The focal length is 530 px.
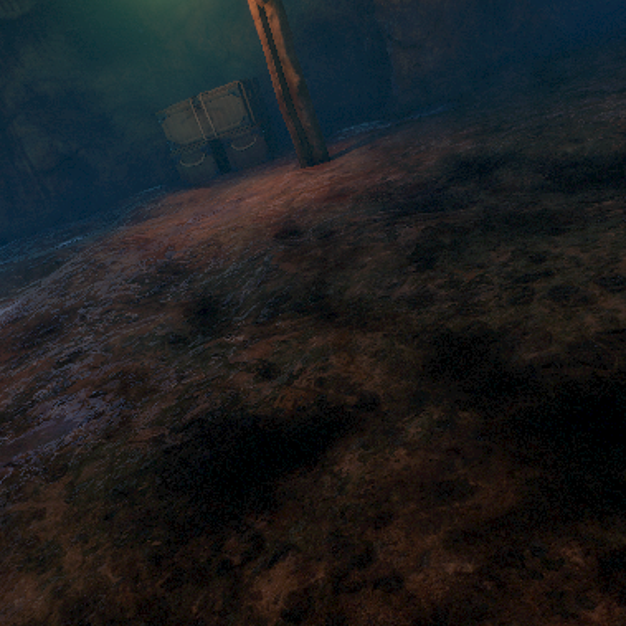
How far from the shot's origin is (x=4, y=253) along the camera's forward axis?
42.5 ft

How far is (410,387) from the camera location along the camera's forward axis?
8.95 feet

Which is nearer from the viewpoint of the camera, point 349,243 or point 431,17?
point 349,243

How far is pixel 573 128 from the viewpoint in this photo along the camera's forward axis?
599 centimetres

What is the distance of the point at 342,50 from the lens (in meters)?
14.6

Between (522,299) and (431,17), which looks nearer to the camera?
(522,299)

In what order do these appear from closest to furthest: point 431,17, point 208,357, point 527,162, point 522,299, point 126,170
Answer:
point 522,299, point 208,357, point 527,162, point 431,17, point 126,170

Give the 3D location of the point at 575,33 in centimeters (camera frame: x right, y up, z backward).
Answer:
(729, 764, -1504)

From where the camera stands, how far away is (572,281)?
3043mm

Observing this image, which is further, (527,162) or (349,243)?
(527,162)

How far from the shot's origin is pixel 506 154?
6.12m

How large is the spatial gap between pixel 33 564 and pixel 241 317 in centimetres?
235

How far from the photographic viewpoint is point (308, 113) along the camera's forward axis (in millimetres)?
9488

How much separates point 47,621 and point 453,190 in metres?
5.24

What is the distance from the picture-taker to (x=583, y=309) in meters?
2.72

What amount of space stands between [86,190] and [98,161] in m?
0.90

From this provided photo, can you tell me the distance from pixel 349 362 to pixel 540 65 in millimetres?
9824

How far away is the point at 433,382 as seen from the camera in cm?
271

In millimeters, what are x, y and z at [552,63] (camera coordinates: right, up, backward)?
(4552, 4670, -10263)

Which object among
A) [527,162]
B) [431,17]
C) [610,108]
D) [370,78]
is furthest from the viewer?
[370,78]

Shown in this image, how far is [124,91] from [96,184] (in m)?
2.84

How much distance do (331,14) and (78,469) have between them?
45.5ft

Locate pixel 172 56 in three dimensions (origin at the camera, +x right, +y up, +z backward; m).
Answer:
(-3.88, 7.07, -15.54)
